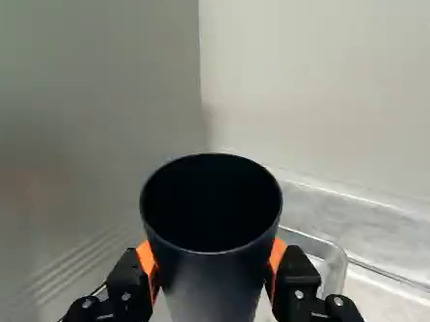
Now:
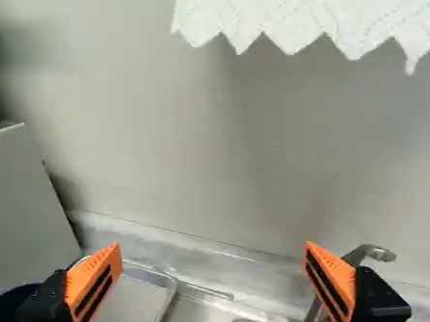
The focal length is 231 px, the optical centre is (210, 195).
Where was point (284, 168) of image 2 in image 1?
out of view
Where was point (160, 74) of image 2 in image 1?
out of view
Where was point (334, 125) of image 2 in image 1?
out of view
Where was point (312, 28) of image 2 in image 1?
out of view
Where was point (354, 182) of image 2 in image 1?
out of view
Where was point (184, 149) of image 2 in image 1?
[429, 33]
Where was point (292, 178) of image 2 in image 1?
out of view
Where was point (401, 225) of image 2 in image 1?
out of view
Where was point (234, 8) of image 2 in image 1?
out of view
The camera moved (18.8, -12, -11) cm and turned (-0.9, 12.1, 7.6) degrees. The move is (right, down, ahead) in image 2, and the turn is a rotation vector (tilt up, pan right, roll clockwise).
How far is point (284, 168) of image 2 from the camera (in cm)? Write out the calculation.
Match in image 1: out of view, so can't triangulate
Estimated depth ≈ 33.5 cm
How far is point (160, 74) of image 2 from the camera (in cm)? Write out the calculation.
Match in image 1: out of view, so can't triangulate
Estimated depth ≈ 32.2 cm
